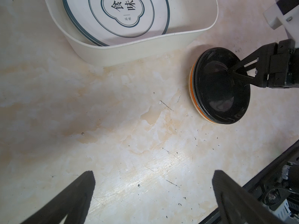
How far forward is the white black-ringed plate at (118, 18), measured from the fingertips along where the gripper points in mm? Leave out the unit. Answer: 212
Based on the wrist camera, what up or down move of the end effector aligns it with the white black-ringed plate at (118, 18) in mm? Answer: up: 122
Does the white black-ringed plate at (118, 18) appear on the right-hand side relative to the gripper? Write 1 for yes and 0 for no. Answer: 0
